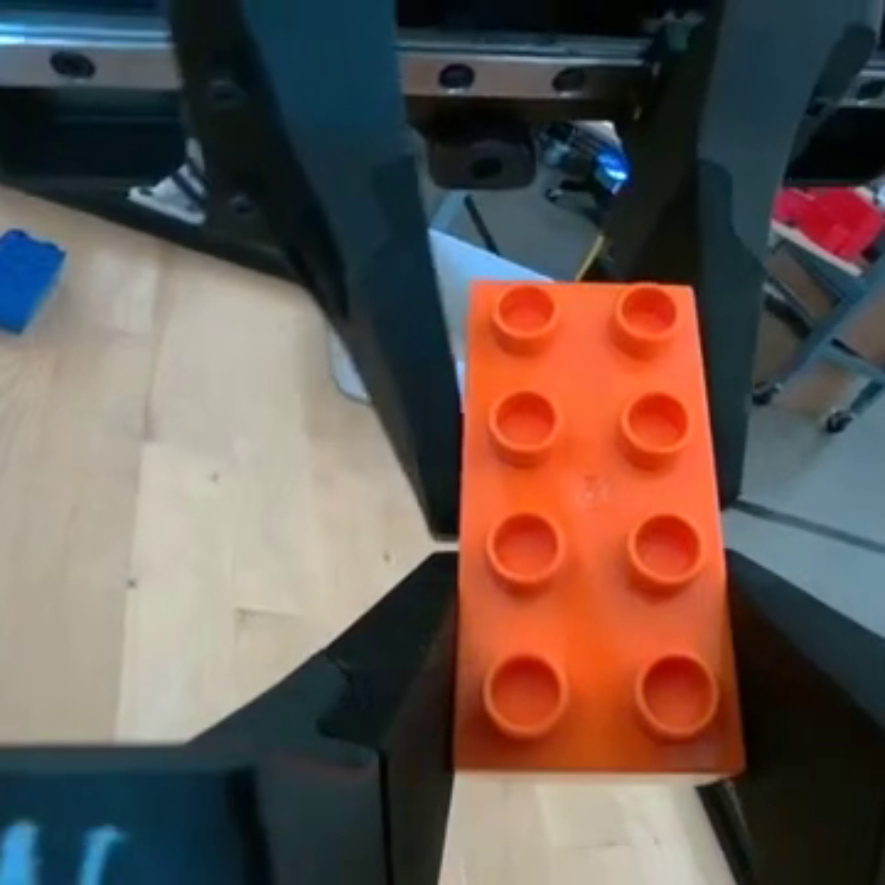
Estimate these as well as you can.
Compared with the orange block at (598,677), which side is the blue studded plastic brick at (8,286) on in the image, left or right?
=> Left.
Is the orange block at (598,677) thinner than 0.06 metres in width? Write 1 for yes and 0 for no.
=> 1
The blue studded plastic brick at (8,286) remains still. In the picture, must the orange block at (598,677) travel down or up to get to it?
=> Up.
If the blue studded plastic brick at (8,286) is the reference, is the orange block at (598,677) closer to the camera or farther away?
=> Closer.
